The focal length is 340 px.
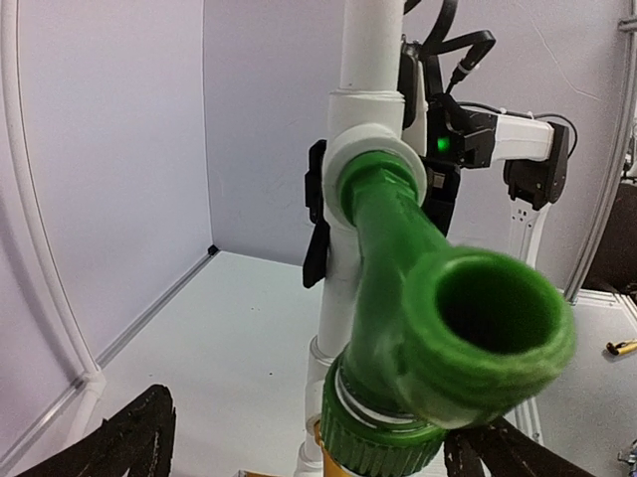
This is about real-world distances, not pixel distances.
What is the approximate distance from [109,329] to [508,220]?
0.94 m

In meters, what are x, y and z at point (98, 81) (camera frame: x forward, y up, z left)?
(0.480, 0.267, 0.376)

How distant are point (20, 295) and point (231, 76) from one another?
0.67 meters

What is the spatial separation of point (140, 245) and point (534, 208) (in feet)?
2.52

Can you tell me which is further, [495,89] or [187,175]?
[187,175]

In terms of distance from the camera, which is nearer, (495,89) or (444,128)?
(444,128)

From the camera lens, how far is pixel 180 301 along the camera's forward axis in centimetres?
74.6

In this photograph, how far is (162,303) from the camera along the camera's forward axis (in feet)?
2.44

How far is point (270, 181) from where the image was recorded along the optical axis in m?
0.86

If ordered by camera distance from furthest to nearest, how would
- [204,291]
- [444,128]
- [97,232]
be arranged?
[204,291] > [97,232] > [444,128]

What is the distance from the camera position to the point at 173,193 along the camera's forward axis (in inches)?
30.48

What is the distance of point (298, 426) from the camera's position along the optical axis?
475 millimetres

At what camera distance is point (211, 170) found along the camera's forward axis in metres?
0.90

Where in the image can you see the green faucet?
[398, 298]

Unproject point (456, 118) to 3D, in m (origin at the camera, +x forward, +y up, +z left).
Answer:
(0.272, 0.102, -0.131)

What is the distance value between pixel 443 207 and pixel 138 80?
639 mm

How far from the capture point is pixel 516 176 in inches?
18.12

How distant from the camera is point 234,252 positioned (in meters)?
1.00
